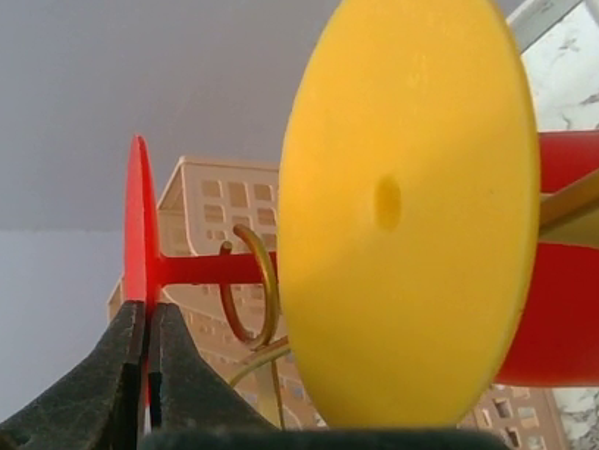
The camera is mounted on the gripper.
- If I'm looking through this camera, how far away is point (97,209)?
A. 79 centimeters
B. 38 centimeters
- A
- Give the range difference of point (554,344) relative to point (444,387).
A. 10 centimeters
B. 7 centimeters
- A
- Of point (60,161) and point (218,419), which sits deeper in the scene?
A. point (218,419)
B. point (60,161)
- B
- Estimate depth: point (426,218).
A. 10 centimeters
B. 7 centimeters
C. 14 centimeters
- A
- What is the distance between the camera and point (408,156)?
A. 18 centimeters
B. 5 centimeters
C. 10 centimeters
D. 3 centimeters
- C
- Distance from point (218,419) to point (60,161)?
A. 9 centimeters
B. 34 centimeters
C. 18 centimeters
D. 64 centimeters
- D
